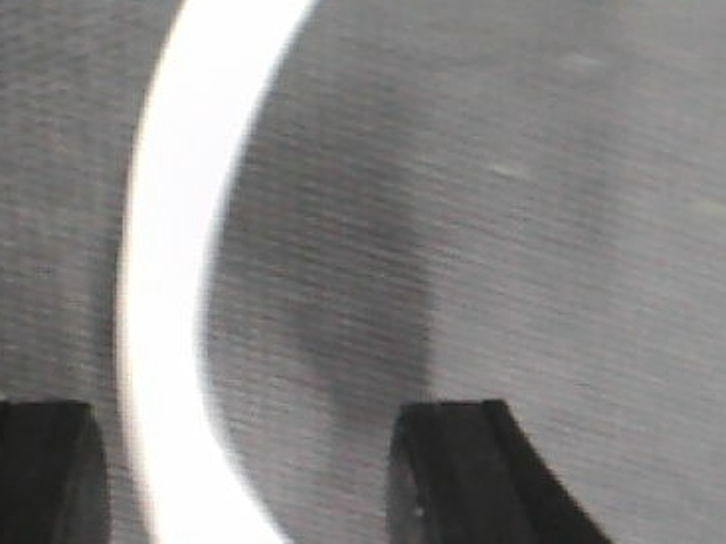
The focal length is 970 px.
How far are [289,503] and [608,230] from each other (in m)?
0.059

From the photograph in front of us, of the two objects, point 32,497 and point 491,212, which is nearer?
point 32,497

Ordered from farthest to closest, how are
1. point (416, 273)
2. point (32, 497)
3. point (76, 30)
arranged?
1. point (416, 273)
2. point (76, 30)
3. point (32, 497)

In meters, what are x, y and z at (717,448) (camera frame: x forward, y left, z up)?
(0.154, -0.051, -0.025)

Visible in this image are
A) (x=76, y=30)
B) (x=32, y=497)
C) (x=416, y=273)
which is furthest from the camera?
(x=416, y=273)

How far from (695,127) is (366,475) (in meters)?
0.065

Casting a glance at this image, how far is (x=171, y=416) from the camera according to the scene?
0.131 m

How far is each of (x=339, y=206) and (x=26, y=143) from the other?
0.135 feet

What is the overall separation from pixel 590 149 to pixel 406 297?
0.102ft

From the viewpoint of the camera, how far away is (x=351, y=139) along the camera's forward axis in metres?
0.126

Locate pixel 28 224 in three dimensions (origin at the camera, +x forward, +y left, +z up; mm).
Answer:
(121, 43, 6)

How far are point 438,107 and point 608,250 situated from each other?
0.032 metres

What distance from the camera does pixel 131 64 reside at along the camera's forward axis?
0.116m

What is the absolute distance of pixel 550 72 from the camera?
12.8 centimetres

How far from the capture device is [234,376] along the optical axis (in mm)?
135

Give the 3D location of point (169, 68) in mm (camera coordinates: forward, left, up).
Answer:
(115, 23, 25)

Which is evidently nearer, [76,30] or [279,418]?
[76,30]

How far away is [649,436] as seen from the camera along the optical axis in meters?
0.151

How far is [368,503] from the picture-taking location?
14.6 centimetres

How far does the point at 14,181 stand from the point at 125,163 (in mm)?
14

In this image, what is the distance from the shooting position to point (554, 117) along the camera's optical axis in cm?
13.0

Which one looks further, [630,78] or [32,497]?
[630,78]

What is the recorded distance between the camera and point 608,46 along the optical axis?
128 millimetres
